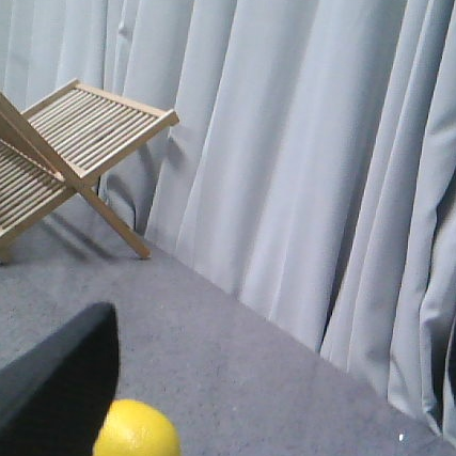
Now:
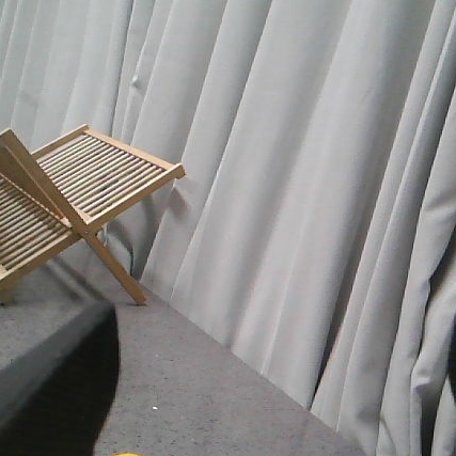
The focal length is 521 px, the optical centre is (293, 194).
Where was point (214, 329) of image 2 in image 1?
[219, 278]
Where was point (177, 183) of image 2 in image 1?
[173, 131]
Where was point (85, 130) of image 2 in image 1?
[76, 85]
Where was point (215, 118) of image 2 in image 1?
[204, 58]
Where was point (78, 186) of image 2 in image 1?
[72, 141]
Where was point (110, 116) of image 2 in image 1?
[100, 70]
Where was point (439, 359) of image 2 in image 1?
[448, 289]
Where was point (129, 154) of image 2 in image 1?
[121, 105]
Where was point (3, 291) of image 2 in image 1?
[1, 250]
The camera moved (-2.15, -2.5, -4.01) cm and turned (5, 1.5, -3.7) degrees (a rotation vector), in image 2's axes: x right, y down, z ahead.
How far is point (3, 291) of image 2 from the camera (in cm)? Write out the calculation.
Match in image 1: (1, 250)
Lens distortion: small
With the camera's turn undone = (1, 250) rotated by (-5, -1.5, 3.7) degrees = (-25, 278)
Parallax in x = -25 - 3 = -28 px
Pixels from centre = -25 - 293 = -318 px
Depth = (focal length * move right - pixels from centre * move ahead) / parallax = (521 * (-2.15) - (-318) * (-4.01)) / (-28) = (-1120.15 - 1275.18) / (-28) = -2395.33 / (-28) = 85.5 cm
